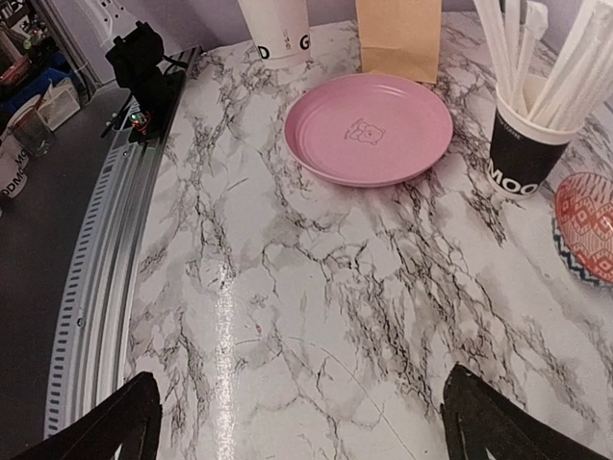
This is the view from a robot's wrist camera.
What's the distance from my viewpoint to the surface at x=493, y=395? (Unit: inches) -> 2.9
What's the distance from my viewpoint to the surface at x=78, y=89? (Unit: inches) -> 24.7
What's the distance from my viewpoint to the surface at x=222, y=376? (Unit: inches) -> 10.4
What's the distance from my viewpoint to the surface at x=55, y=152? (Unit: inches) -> 21.6
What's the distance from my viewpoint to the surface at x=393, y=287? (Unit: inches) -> 11.1
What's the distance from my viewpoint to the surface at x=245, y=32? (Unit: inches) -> 25.0
